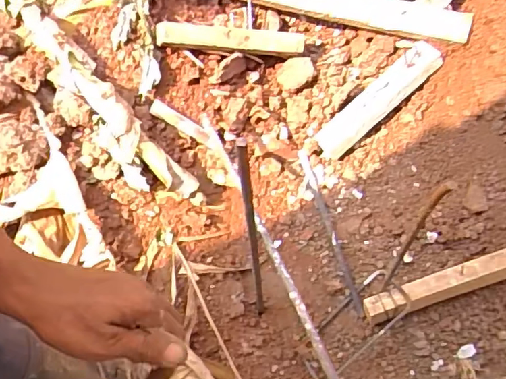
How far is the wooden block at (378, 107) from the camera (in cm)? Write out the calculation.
Edge pixels: (321, 150), (435, 47)
True size: about 30.6 cm
Size in pixels = sqrt((435 - 321)^2 + (150 - 47)^2) = 154 px
Focal length: about 530 px
Distance from the camera = focal length * true size / size in pixels = 530 * 30.6 / 154 = 105.3 cm
